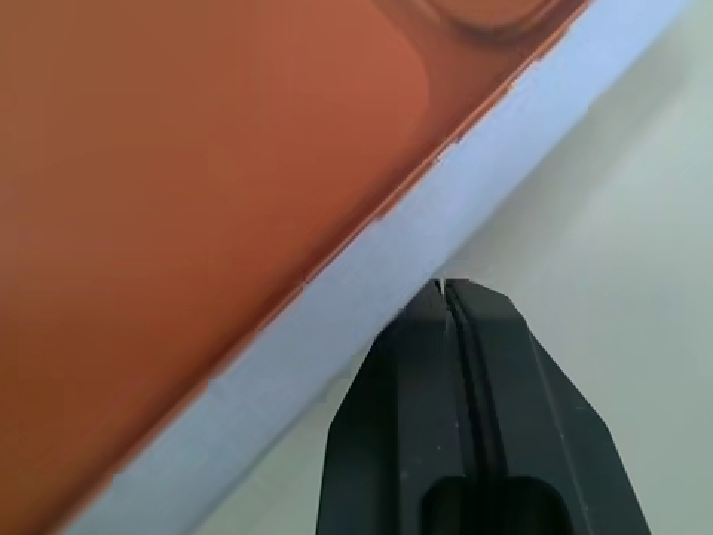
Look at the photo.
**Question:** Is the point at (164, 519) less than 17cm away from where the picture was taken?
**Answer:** yes

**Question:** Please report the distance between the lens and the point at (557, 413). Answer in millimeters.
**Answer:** around 64mm

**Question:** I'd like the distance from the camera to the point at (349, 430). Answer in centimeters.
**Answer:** around 6.4cm

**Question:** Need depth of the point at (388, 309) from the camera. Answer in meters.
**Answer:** around 0.074m

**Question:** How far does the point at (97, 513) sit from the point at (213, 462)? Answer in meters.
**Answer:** around 0.013m

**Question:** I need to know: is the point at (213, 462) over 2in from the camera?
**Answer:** yes

